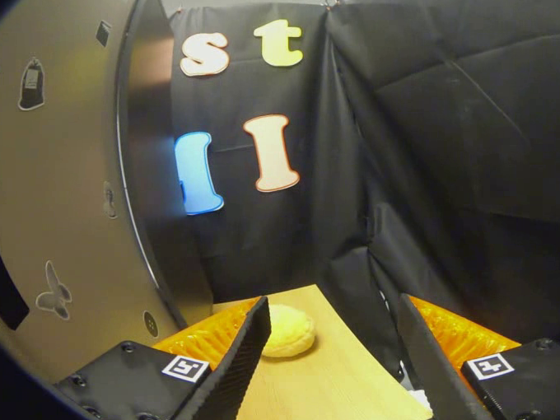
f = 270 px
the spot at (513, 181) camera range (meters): 0.34
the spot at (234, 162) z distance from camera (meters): 0.90
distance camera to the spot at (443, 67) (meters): 0.41
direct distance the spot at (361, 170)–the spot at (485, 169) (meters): 0.57
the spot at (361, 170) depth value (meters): 0.96
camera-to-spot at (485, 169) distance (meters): 0.41
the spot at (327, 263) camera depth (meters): 1.03
